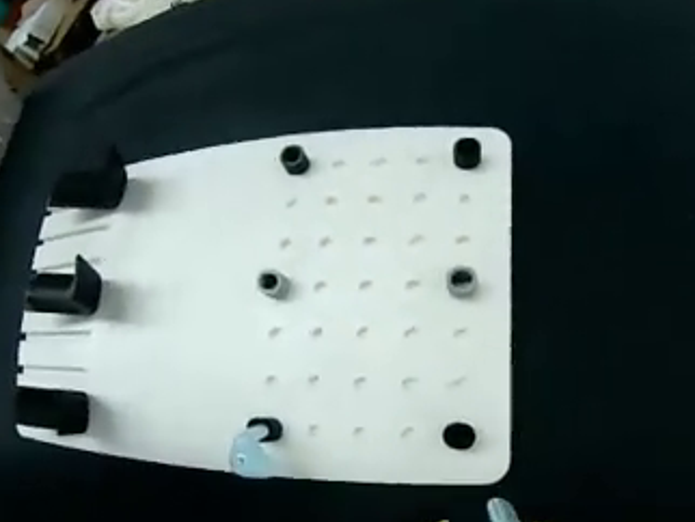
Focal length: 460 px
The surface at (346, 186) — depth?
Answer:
~0.210 m.
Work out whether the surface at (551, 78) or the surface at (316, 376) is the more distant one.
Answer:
The surface at (551, 78).
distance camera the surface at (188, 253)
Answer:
~0.222 m.
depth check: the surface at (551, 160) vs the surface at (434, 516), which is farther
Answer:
The surface at (551, 160).
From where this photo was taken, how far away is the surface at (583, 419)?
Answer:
~0.158 m.
